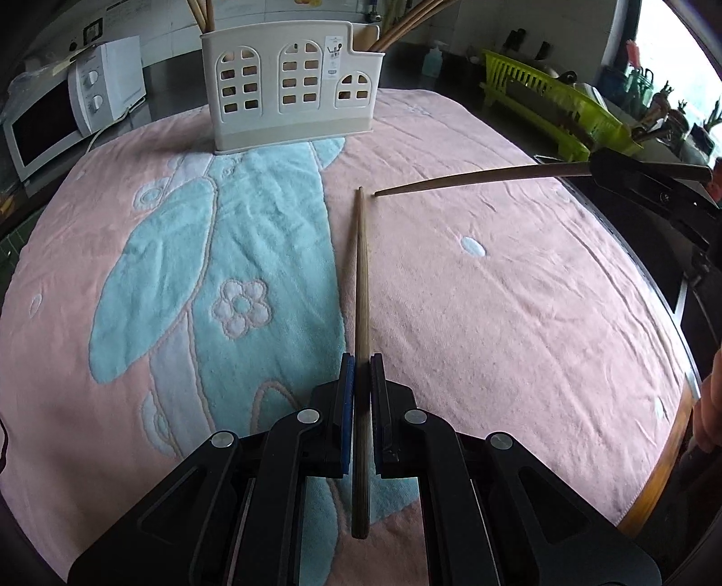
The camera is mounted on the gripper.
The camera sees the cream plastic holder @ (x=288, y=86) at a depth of 22.0 cm.
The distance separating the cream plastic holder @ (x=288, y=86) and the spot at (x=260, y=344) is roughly 25.2 cm.
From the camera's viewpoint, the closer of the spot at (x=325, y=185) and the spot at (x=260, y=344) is the spot at (x=260, y=344).
